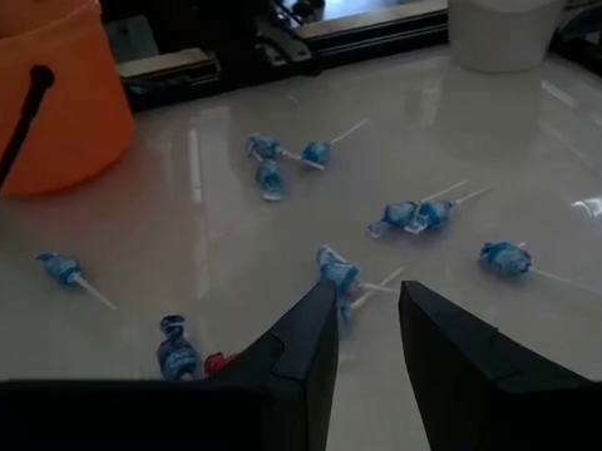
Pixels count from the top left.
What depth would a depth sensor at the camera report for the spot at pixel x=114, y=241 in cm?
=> 33.3cm.
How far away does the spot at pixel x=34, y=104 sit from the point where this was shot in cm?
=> 31.4cm.
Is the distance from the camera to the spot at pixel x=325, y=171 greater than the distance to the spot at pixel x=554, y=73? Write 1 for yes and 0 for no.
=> 0
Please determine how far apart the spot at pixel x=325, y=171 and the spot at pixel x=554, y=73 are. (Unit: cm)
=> 29.2cm.
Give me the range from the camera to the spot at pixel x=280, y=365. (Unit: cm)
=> 6.3cm.
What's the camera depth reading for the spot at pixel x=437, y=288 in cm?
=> 25.1cm.
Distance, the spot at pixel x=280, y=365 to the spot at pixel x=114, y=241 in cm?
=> 30.6cm.
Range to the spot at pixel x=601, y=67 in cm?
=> 40.6cm.
